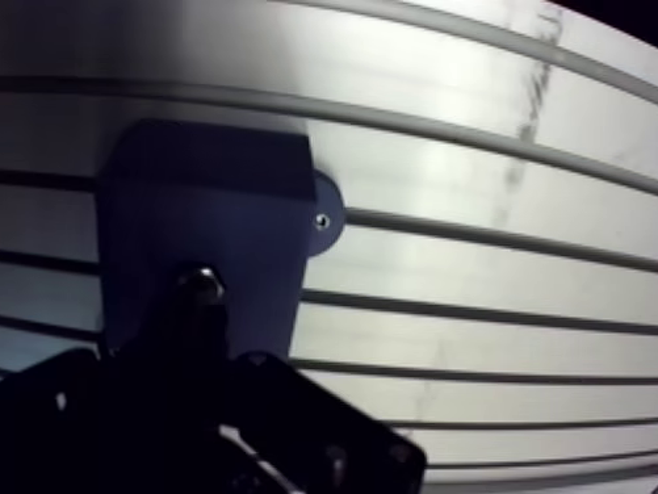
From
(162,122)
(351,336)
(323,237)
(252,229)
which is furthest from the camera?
(351,336)

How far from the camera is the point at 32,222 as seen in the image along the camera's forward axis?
231mm

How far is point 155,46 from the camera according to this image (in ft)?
0.639

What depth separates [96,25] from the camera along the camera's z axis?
0.187 metres

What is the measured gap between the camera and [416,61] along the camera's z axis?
0.208 meters

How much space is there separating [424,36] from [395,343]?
171 mm

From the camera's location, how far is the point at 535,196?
245mm

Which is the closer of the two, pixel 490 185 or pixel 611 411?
pixel 490 185

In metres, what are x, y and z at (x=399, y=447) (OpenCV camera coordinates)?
(0.015, 0.040, 0.095)

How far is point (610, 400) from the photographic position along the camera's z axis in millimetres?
342

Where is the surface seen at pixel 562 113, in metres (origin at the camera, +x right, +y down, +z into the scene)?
(0.116, -0.066, 0.224)

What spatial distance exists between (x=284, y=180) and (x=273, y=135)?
48 millimetres

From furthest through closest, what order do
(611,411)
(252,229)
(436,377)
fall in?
1. (611,411)
2. (436,377)
3. (252,229)

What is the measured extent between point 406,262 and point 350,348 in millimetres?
65

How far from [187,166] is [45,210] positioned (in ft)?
0.371

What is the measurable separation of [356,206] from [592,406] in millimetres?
264

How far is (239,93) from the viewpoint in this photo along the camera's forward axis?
214 mm

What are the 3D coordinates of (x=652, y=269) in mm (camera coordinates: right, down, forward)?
(213, 13, 281)

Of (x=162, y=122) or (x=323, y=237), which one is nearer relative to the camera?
(x=162, y=122)

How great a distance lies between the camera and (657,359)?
324mm

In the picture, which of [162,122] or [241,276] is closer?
[241,276]

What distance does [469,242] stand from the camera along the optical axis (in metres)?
0.258

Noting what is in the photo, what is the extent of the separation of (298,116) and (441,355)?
0.552 ft
